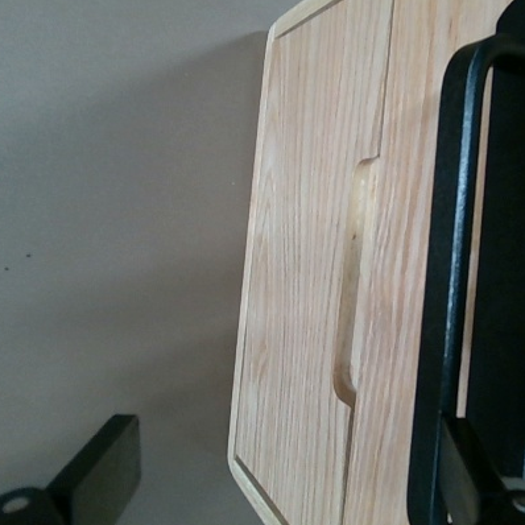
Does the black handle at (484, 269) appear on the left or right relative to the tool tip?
Right
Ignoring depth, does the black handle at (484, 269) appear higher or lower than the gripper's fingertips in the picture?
Higher
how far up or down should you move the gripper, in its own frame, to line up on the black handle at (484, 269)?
Up: 3.9 cm
